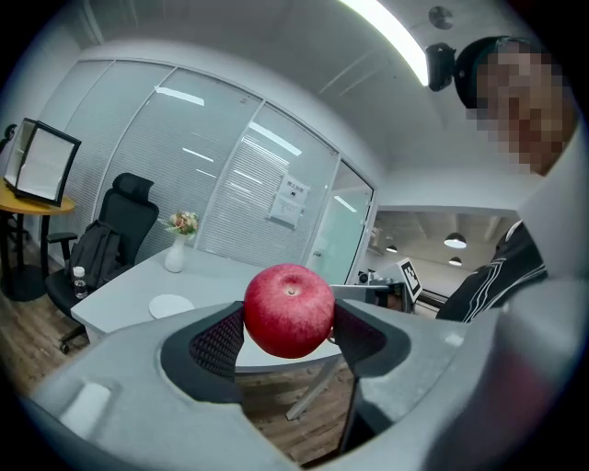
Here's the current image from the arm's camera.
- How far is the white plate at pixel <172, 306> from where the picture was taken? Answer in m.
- The depth is 0.352 metres.
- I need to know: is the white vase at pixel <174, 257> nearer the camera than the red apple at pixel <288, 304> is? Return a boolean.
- false
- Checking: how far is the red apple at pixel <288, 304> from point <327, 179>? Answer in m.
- I'd say 1.774 metres.
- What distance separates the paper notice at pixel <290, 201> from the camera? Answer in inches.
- Its depth is about 56.8 inches.
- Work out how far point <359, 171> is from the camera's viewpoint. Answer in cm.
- About 190.3 centimetres from the camera.
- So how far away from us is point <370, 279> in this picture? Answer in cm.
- About 23.2 centimetres.
